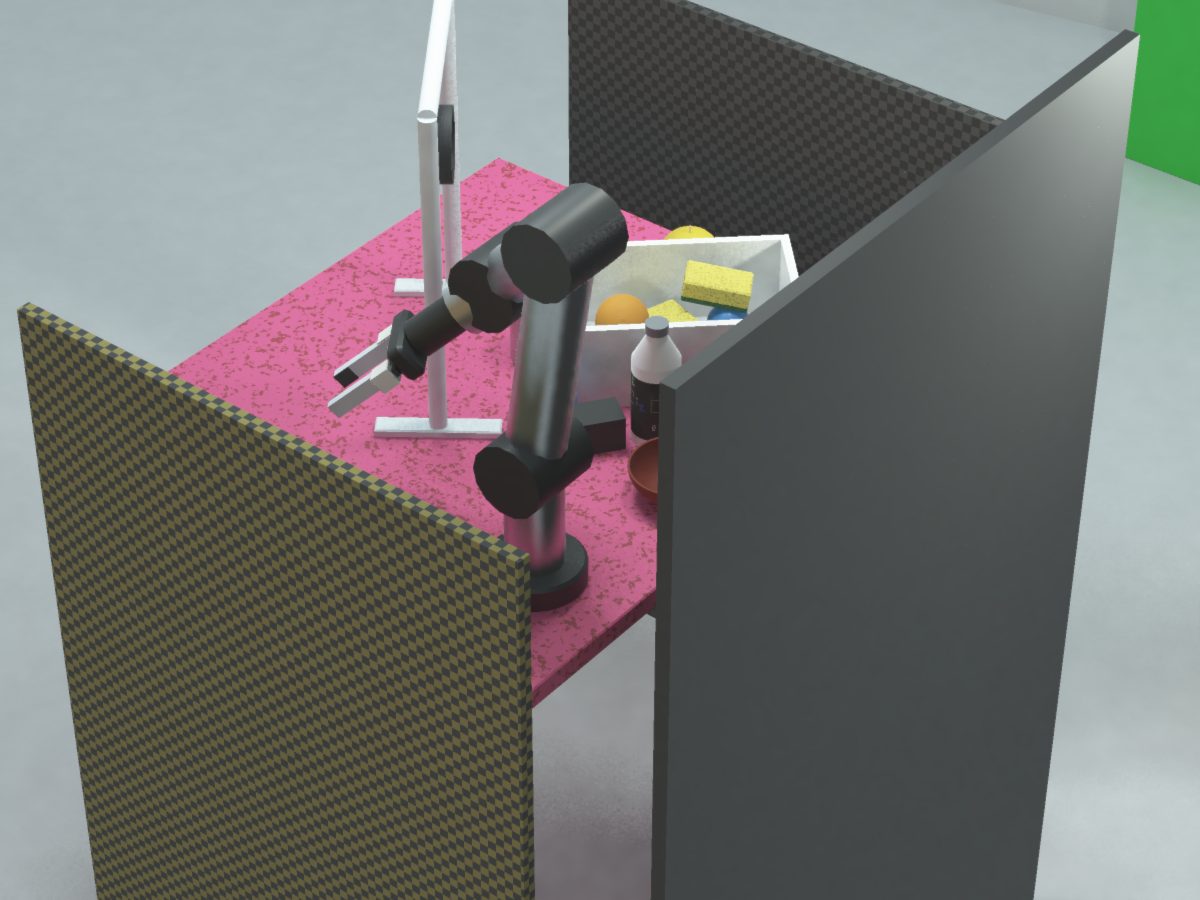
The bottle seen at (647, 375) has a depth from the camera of 3.77 metres.
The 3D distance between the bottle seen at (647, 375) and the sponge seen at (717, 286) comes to 0.23 metres.
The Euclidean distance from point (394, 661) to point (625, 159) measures 1.18 metres.
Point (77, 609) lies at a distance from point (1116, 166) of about 1.44 metres.
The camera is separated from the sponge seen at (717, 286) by 3.95 metres.
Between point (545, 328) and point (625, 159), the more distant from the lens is point (625, 159).
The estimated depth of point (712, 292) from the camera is 3.95 metres.
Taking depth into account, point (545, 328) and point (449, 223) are 0.72 metres apart.
